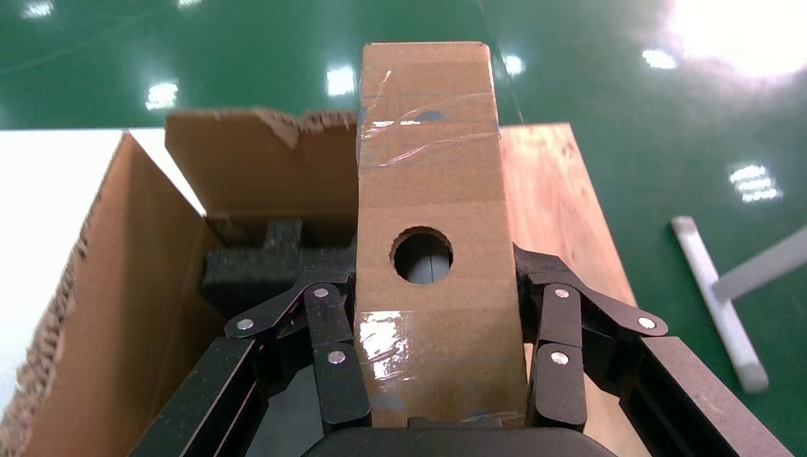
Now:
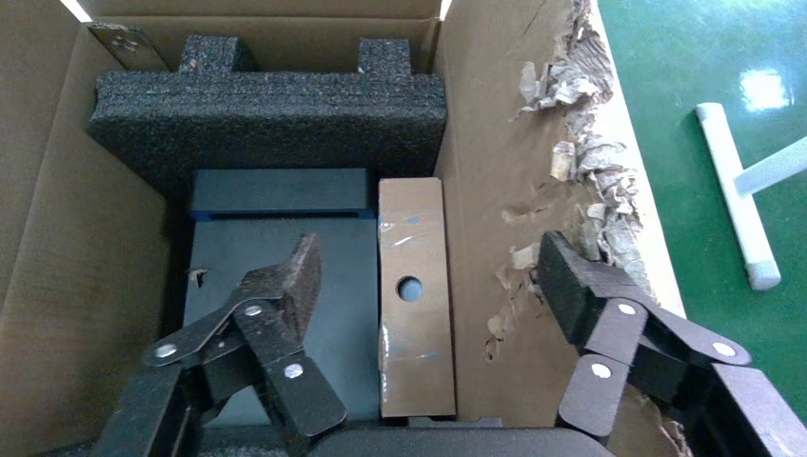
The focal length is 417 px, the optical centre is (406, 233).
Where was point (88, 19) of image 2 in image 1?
[205, 213]
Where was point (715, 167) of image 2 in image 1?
[693, 274]
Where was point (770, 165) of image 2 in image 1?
[745, 272]
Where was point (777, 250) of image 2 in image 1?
[761, 354]
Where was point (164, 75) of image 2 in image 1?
[253, 251]
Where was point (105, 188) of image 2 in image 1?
[203, 327]
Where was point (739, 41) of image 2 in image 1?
[701, 165]
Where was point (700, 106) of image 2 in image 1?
[674, 219]
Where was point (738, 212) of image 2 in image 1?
[719, 317]
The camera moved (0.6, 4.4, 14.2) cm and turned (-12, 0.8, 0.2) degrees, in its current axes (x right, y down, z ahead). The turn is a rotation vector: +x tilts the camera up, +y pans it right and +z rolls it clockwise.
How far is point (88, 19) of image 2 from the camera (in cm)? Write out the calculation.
Match in image 1: (205, 213)
Lens distortion: small
Corrected for the turn = (205, 213) rotated by (12, -0.8, -0.2) degrees = (191, 124)
Disparity in y = 124 - 19 = 105 px
Pixels from centre = 124 - 233 = -109 px
Depth = (focal length * move down - pixels from centre * move ahead) / disparity = (417 * 4.4 - (-109) * 14.2) / 105 = (1834.8 - (-1547.8)) / 105 = 3382.6 / 105 = 32.2 cm
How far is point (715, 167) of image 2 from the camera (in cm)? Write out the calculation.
Match in image 1: (693, 274)
Lens distortion: small
Corrected for the turn = (693, 274) rotated by (12, -0.8, -0.2) degrees = (685, 185)
Disparity in x = 685 - 715 = -30 px
Pixels from centre = 685 - 406 = 279 px
Depth = (focal length * move right - pixels from centre * move ahead) / disparity = (417 * 0.6 - 279 * 14.2) / (-30) = (250.2 - 3961.8) / (-30) = -3711.6 / (-30) = 123.7 cm
